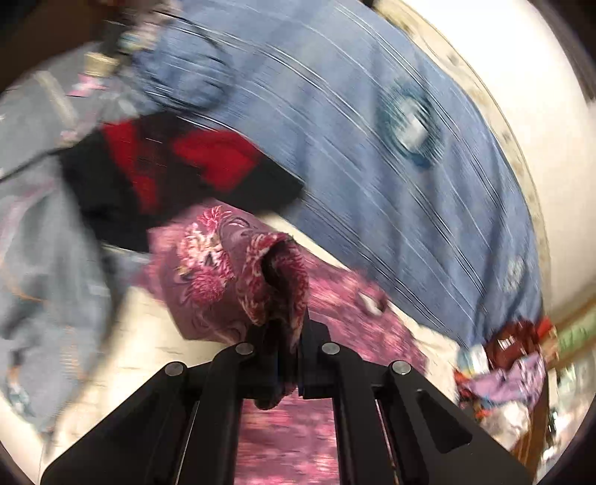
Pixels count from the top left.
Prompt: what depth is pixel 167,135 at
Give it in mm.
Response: Its depth is about 262 millimetres.

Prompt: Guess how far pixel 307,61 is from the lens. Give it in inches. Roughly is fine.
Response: The depth is 11 inches.

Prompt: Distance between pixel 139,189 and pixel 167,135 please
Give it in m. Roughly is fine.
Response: My estimate is 0.09 metres.

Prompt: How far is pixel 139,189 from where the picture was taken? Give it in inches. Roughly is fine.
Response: It's roughly 9 inches from the lens.

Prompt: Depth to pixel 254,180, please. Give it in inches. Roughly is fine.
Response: It's about 13 inches away.

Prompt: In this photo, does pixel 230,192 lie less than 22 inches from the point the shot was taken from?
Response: Yes.

